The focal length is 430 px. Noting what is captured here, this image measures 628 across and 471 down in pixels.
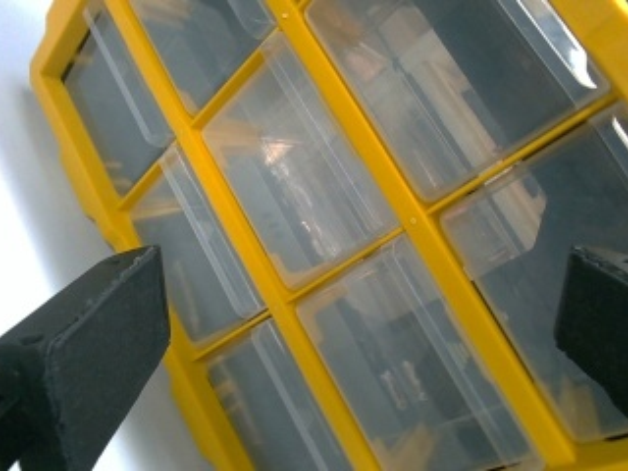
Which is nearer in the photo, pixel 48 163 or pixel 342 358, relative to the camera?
pixel 342 358

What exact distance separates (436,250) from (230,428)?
0.608ft

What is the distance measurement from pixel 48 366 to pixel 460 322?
0.166m

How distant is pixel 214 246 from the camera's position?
0.839 feet

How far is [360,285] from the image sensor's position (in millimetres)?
217

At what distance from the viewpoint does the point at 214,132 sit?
0.257 m

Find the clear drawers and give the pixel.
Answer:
(303,197)

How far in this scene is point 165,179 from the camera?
11.08 inches

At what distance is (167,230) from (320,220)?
0.392 feet

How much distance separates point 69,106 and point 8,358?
0.320 m

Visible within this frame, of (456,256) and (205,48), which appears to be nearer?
(456,256)

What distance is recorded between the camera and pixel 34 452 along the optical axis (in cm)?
6.2

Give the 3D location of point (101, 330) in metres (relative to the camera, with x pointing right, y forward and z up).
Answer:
(-0.035, 0.072, -0.016)

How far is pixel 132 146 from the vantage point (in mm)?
294

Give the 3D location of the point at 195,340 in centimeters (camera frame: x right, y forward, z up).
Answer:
(-7.9, 28.7, -7.0)

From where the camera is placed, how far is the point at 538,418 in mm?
174

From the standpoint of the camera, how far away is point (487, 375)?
0.185m

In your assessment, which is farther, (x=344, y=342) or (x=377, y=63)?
(x=344, y=342)
